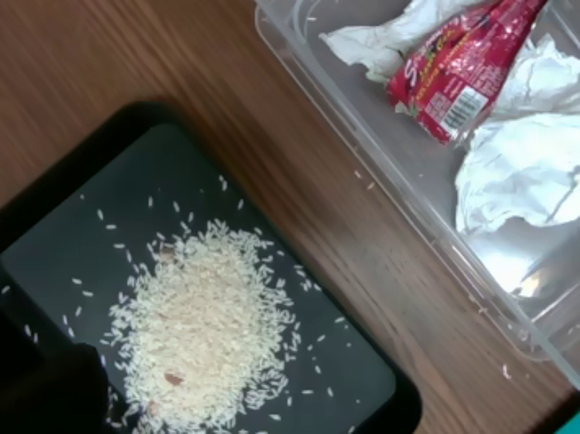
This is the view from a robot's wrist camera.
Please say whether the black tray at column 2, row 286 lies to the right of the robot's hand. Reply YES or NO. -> NO
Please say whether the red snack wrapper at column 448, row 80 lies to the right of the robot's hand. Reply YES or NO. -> YES
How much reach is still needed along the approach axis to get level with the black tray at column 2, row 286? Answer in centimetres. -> 20.9 cm from the fingertips.
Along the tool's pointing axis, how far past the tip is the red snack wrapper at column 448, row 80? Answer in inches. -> That'd be 10.7 in.
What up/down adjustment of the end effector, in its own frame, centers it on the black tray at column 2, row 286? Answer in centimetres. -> It's 13.7 cm down.
